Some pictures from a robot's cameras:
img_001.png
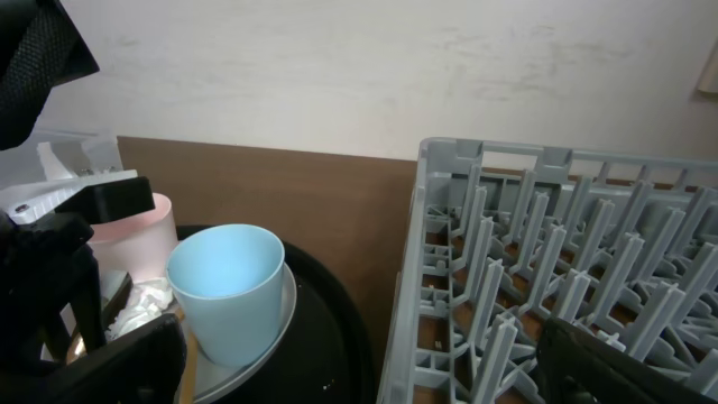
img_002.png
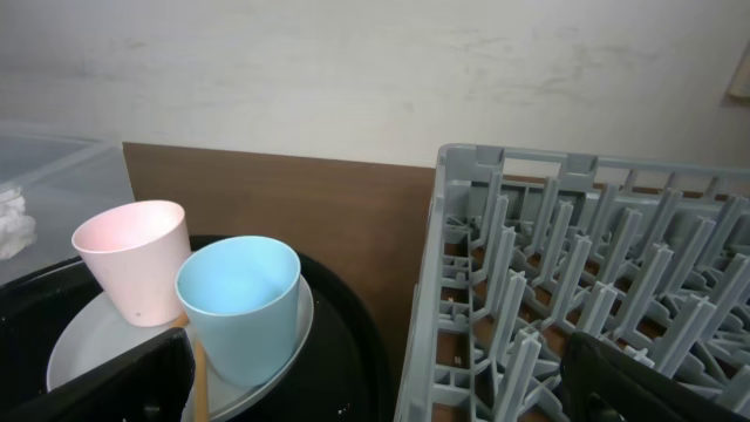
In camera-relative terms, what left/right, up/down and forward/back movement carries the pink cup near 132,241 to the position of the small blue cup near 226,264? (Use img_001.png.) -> Right 64 millimeters / down 18 millimeters / forward 13 millimeters.
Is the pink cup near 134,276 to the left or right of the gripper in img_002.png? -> Left.
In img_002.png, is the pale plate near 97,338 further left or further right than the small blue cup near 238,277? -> Left.
